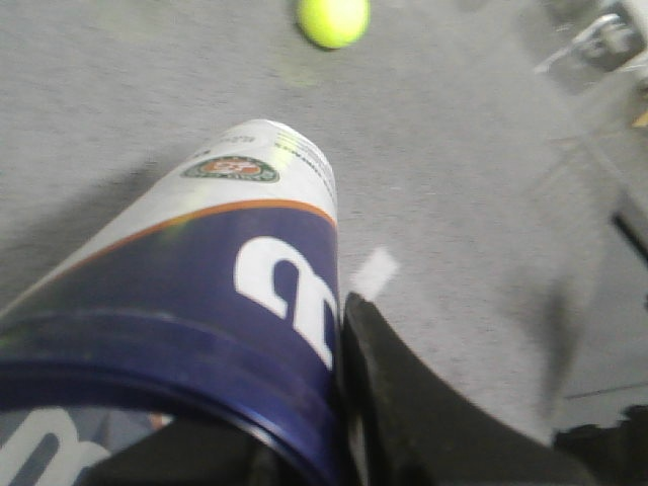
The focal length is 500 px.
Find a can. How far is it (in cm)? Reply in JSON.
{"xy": [196, 304], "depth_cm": 8.3}
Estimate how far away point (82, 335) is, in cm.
7.4
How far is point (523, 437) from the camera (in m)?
0.066
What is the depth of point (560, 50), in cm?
95.5
